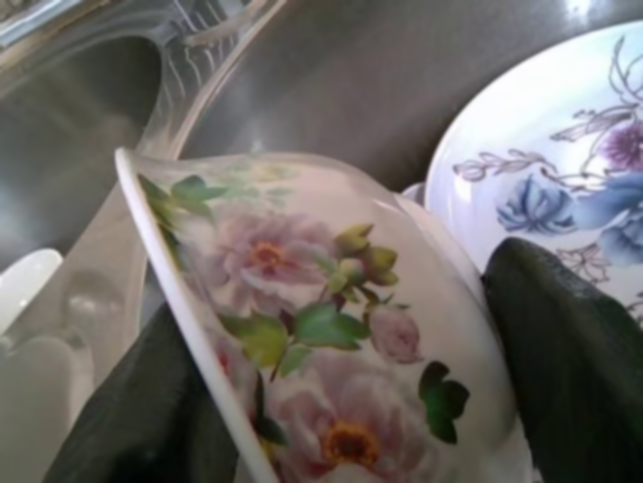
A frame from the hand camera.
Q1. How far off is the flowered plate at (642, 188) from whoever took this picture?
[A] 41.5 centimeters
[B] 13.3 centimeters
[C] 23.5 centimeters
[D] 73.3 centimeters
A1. [C]

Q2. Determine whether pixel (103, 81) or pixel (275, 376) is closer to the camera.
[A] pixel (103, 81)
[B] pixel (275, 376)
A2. [B]

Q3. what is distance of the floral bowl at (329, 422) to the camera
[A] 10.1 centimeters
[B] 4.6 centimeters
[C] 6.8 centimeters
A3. [C]

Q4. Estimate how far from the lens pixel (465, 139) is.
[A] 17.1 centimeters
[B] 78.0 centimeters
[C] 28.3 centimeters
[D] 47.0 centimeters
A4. [C]

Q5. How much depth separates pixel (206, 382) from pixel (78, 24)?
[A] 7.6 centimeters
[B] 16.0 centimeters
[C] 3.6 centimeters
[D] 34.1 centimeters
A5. [D]

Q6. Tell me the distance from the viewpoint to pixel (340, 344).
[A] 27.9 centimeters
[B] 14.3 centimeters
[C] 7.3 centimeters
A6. [C]

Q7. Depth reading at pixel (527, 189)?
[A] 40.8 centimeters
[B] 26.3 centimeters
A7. [B]

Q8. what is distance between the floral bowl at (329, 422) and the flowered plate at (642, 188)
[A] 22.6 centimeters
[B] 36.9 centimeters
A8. [A]

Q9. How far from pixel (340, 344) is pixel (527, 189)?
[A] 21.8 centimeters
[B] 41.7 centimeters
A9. [A]

